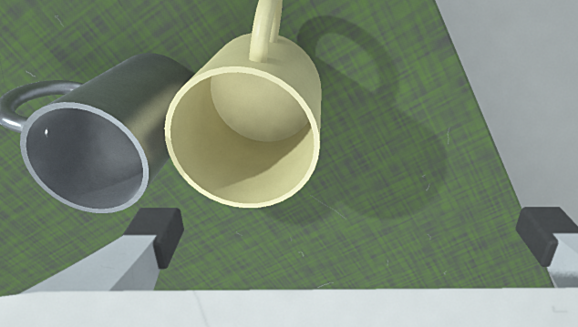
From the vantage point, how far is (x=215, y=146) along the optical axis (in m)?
0.298

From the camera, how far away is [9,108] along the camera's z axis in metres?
0.251

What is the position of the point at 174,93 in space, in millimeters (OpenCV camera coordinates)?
(-76, -47, 285)

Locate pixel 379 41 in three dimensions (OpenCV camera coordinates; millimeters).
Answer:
(66, -88, 298)

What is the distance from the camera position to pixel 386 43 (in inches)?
11.75

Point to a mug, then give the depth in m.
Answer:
(88, 141), 0.289 m

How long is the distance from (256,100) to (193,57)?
0.055 metres

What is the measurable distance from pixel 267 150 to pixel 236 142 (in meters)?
0.025

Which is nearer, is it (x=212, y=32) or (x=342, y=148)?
(x=212, y=32)

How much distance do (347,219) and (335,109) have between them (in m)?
0.106

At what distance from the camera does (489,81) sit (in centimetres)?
111.6

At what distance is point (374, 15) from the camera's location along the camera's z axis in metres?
0.291

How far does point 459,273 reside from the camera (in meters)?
0.391

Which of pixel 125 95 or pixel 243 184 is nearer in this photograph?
pixel 125 95

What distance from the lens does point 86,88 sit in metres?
0.239

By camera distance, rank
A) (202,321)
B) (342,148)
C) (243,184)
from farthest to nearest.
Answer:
(342,148) > (243,184) > (202,321)

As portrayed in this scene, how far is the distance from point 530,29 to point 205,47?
1.043 metres

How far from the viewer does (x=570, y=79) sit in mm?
1094
